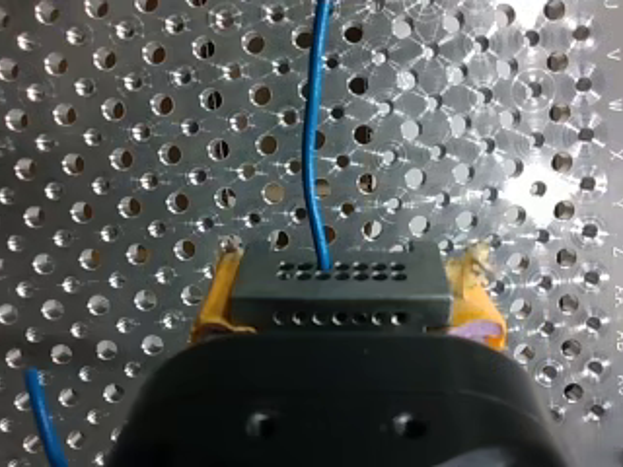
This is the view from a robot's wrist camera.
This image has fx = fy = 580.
Q1. For the spot at (106,232) and the spot at (405,345), how much farther from the camera is the first in metres?
A1. 0.169

Q2. For the spot at (559,100) and the spot at (263,364), how much farther from the camera is the first in metres?
A2. 0.155

Q3. For the spot at (248,148) and the spot at (224,310), how much farther from the camera is the first in metres?
A3. 0.127

Q4. Depth to the spot at (370,240), please. [metres]
A4. 0.248

Q5. The spot at (405,345) to the spot at (370,240), how far in metres?
A5. 0.165

